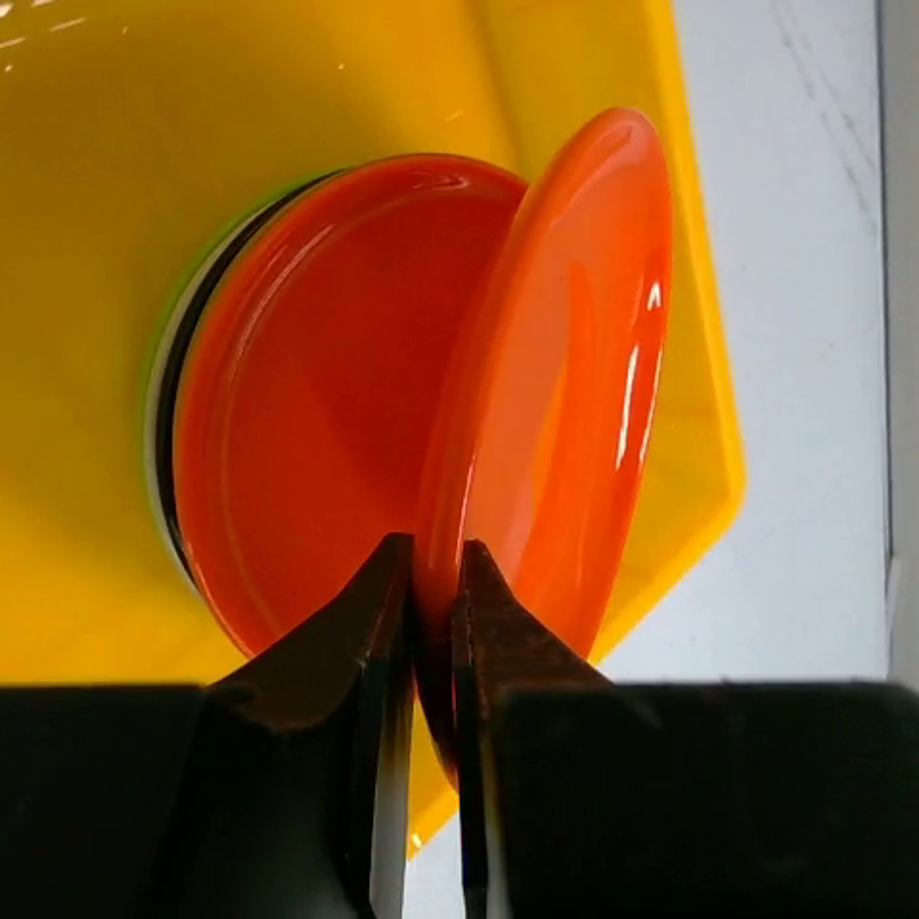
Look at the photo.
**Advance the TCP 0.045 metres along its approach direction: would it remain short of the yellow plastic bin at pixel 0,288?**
Yes

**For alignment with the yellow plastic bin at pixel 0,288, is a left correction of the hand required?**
Yes

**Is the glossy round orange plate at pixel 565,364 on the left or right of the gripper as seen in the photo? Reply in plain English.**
Right, I think.

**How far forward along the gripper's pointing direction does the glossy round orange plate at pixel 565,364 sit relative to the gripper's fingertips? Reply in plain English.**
Still 0.064 metres.

